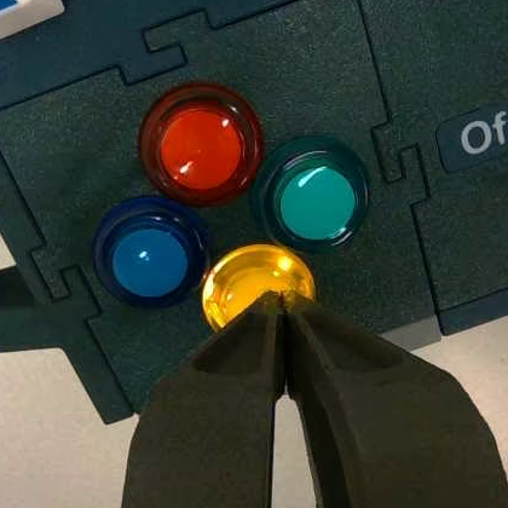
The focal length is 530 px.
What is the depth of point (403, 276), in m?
0.158
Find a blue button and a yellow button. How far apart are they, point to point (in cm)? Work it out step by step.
Blue button: at (150, 258), depth ≈ 14.1 cm
Yellow button: at (247, 278), depth ≈ 14.9 cm
Difference in the image plane ≈ 2.7 cm
Depth difference = 14.9 - 14.1 = 0.8 cm
Total distance = sqrt(difference in the image plane^2 + depth difference^2) = sqrt(2.7^2 + 0.8^2) = 2.8 cm
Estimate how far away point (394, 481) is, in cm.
6.9
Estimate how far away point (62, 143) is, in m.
0.137
